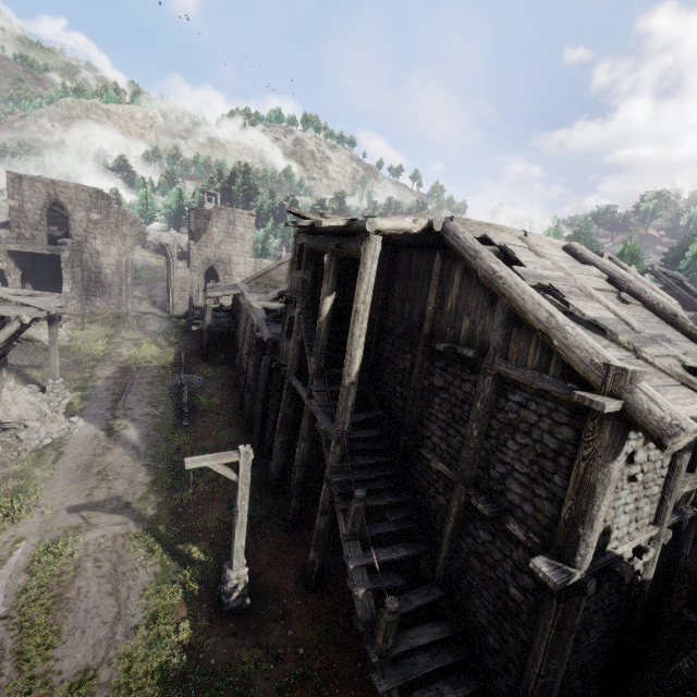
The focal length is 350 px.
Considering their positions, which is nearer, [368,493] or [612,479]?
[612,479]

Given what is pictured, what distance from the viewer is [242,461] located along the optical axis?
8656 millimetres

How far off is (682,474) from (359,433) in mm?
7082

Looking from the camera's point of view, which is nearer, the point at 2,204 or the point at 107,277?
the point at 107,277

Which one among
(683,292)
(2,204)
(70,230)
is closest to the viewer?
(683,292)

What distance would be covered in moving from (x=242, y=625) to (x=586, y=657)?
7.98 m

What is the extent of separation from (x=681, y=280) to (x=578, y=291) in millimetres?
29261

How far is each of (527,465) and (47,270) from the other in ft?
124

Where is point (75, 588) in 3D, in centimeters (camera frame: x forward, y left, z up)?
(941, 737, -649)

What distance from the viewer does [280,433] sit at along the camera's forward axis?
13906 mm

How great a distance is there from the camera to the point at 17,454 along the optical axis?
46.0 ft

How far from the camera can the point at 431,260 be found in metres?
9.60

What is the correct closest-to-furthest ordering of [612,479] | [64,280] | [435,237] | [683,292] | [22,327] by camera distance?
[612,479], [435,237], [22,327], [683,292], [64,280]

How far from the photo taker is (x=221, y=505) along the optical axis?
43.4 feet

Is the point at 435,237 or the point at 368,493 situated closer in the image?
the point at 435,237

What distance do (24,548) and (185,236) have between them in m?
67.2

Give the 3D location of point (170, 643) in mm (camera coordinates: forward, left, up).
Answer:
(8633, 4411, -7297)

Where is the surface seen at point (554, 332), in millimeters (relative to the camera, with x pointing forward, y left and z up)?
(6266, -3710, 284)

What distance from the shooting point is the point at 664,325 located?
8.37 m

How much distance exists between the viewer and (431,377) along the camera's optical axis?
9.42 meters

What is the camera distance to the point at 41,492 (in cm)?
1231

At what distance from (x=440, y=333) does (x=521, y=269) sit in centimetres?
241

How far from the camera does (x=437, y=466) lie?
8.78 m
